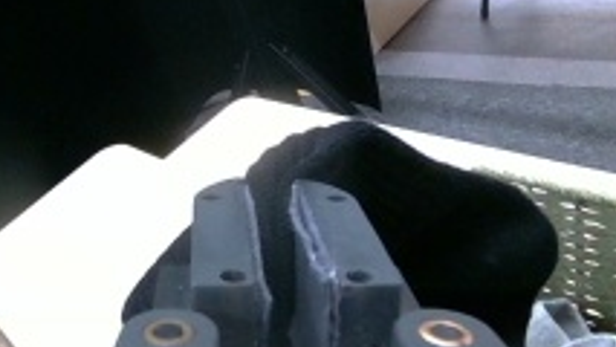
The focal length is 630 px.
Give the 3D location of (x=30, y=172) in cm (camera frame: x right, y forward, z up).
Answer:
(-65.7, 141.1, 0.5)

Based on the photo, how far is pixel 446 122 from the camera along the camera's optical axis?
1688mm

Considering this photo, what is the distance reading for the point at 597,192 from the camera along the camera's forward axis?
32.7cm

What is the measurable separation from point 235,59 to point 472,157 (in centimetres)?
128.3

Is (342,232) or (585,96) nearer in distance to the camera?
(342,232)

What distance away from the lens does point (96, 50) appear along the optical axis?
4.806 ft

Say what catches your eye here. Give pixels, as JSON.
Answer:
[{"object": "sock", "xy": [441, 224]}]

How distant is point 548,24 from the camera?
6.167ft

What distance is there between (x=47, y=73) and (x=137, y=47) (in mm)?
247

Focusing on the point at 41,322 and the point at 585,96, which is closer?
the point at 41,322

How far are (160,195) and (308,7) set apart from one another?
1053mm

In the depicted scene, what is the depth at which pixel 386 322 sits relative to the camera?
84 millimetres

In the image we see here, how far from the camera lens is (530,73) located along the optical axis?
68.02 inches

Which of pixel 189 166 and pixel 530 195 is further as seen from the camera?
pixel 189 166

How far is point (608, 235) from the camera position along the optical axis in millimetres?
334

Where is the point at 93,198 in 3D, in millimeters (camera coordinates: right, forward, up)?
(-212, 599, -24)

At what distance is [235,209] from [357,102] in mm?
1555

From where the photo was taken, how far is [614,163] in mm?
1399
